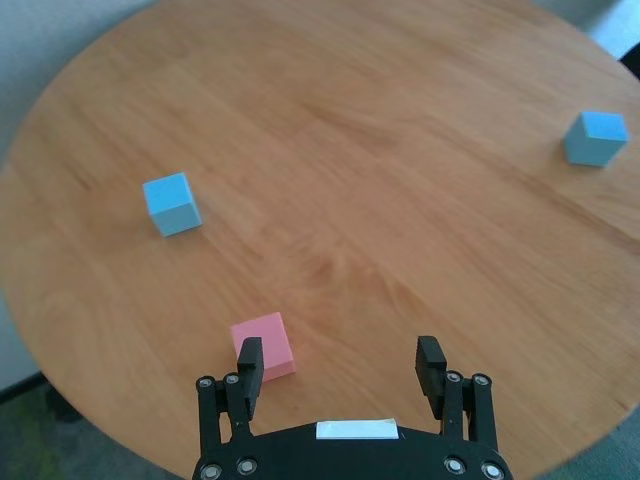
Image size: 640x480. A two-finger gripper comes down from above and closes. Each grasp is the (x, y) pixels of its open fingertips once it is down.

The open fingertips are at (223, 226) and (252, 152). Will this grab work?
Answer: No

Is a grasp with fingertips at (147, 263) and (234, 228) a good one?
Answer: No

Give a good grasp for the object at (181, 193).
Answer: [[143, 222], [211, 200]]

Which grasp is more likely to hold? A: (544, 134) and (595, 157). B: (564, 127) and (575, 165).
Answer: B

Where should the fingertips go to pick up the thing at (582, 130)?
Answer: [[545, 146], [633, 157]]

